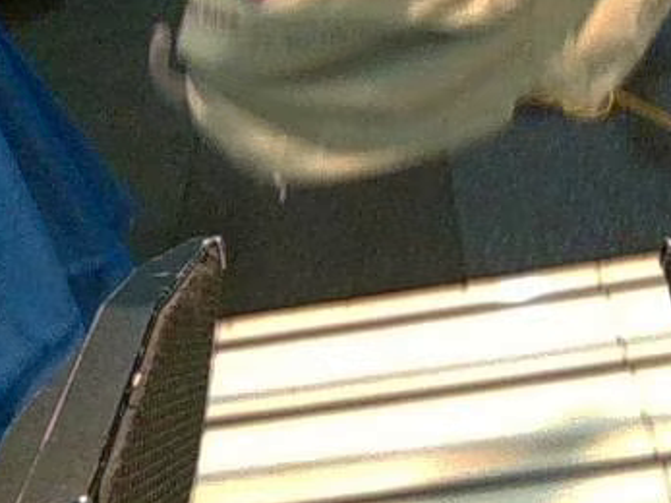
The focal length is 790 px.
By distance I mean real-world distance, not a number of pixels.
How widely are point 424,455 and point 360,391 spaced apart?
10.4 cm

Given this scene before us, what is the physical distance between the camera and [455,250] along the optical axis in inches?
40.57

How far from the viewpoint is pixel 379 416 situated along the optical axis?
896mm

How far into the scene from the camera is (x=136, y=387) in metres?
0.081

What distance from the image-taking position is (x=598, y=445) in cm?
82.6

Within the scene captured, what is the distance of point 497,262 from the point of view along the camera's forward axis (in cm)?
100.1

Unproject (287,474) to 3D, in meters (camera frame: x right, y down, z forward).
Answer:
(-0.051, 0.238, 0.880)

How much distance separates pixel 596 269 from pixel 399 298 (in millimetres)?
247

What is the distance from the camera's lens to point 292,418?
91.7 cm

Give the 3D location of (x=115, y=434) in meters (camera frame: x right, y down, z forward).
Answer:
(-0.020, 0.017, 0.076)

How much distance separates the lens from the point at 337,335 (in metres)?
0.972

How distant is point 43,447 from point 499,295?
36.30 inches

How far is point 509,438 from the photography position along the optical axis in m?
0.853

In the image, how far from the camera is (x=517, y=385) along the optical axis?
2.904 feet

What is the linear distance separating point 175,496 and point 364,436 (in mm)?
820

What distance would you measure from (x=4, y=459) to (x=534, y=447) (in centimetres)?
82.0

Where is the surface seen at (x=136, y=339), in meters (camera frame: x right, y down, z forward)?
(-0.022, 0.009, 0.088)
